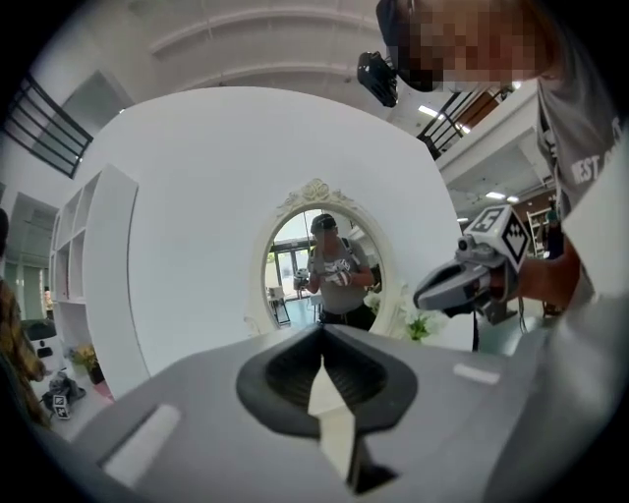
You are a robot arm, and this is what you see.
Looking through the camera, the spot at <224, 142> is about 579 millimeters away.
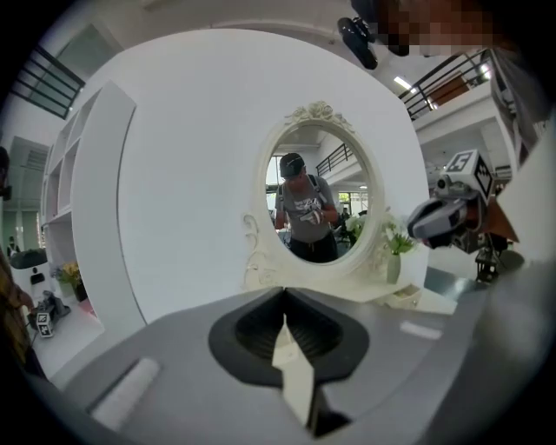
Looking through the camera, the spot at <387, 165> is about 538 millimeters away.
